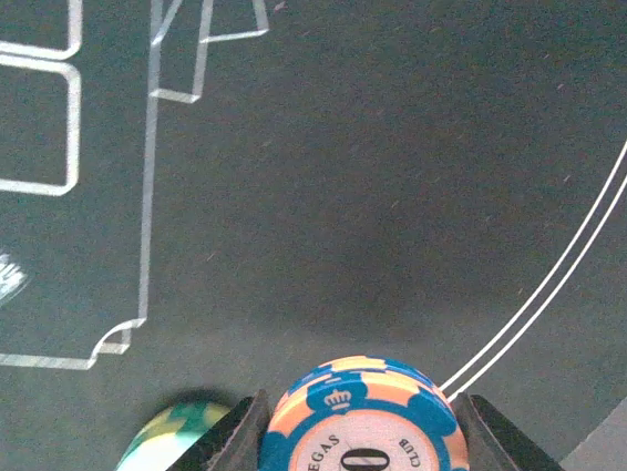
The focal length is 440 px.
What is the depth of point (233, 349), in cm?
13.1
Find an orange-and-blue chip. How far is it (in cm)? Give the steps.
Location: (365, 444)
Edges: (260, 443), (465, 443)
Size in the image = 465 - 260 = 205 px
Physical size ≈ 3.8 cm
Depth = focal length * physical size / size in the image = 440 * 3.8 / 205 = 8.2 cm
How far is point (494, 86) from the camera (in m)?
0.128
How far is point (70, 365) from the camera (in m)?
0.126
